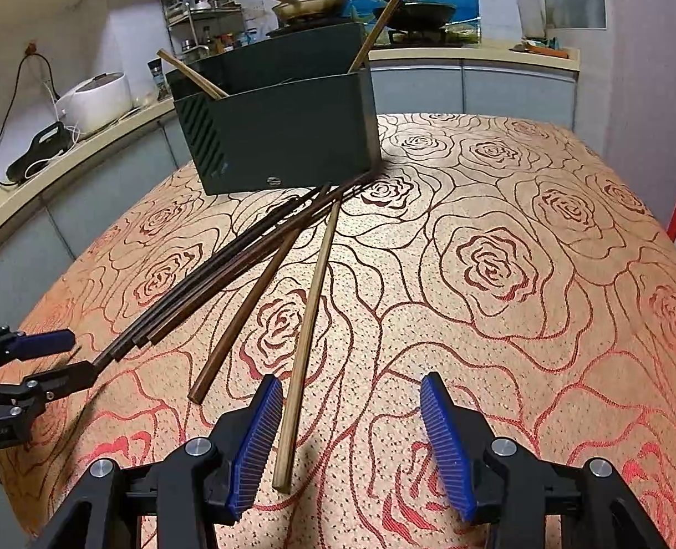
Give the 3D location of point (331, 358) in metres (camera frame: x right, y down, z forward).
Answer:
(-0.004, 0.044, 0.177)

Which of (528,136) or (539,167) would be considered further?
(528,136)

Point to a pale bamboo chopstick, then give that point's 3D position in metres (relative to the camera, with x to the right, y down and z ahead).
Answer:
(308, 335), at (-0.017, 0.034, 0.189)

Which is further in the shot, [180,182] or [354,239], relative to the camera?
[180,182]

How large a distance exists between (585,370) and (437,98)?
1.081 m

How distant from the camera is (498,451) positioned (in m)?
0.069

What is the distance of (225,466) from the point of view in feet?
0.233

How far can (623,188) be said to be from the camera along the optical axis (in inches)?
10.85

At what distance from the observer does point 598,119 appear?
661 millimetres

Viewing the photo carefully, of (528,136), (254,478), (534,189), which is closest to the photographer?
(254,478)

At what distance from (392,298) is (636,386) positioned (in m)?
0.155

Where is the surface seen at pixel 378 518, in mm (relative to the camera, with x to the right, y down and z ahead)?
(15, 95, 108)

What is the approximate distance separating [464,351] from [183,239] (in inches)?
10.97

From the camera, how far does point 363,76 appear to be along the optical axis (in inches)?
11.16

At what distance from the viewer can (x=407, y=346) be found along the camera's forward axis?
0.571 ft

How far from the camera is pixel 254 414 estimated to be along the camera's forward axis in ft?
0.306

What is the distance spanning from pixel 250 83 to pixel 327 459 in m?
0.364

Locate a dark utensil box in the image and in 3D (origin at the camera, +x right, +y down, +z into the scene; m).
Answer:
(280,138), at (-0.059, -0.138, 0.323)

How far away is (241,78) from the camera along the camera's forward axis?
0.325 m

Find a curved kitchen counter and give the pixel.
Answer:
(50,168)
